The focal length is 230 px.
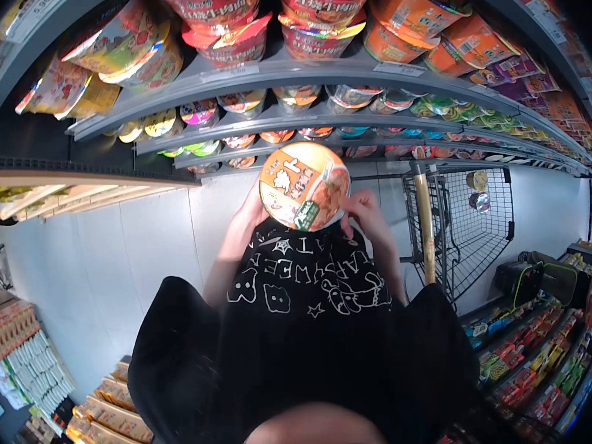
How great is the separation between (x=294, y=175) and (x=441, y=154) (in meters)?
1.303

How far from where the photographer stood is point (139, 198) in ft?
3.927

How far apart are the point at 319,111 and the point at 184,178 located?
30.85 inches

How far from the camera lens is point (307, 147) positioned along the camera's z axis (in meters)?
0.330

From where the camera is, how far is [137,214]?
1.219m

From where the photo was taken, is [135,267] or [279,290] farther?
[135,267]

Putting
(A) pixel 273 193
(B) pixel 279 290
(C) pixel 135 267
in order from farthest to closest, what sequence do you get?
(C) pixel 135 267, (A) pixel 273 193, (B) pixel 279 290

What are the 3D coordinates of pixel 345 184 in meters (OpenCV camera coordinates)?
(0.075, -0.056, 0.332)

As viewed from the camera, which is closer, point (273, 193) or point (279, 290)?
point (279, 290)

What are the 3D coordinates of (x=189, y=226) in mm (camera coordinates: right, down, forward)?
(-642, 28, 1278)

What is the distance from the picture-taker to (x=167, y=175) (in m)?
0.849

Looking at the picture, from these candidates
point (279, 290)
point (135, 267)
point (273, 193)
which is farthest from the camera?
point (135, 267)

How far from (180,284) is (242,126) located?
48.9 cm

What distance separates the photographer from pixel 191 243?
1.286 metres

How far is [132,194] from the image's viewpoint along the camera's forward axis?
1080 mm

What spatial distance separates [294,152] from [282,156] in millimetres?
19

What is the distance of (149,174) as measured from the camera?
0.723m

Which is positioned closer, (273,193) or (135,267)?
(273,193)

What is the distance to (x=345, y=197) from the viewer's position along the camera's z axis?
0.331 m

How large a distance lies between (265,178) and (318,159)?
85mm

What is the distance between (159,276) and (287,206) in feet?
4.419

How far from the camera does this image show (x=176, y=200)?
4.107ft

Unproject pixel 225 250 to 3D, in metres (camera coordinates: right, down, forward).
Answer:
(-0.128, 0.051, 0.398)
